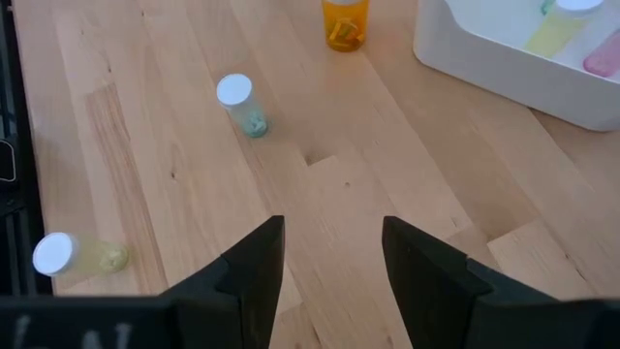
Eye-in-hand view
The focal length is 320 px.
> For the tool to point directly at the yellowish bottle at [78, 254], does it move up or down in the camera picture? Format: JSON
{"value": "down"}
> How far is the yellowish bottle at [78, 254] beyond where the jaws currently end, along the gripper axis, in centimetres? Format: JSON
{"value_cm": 8.0}
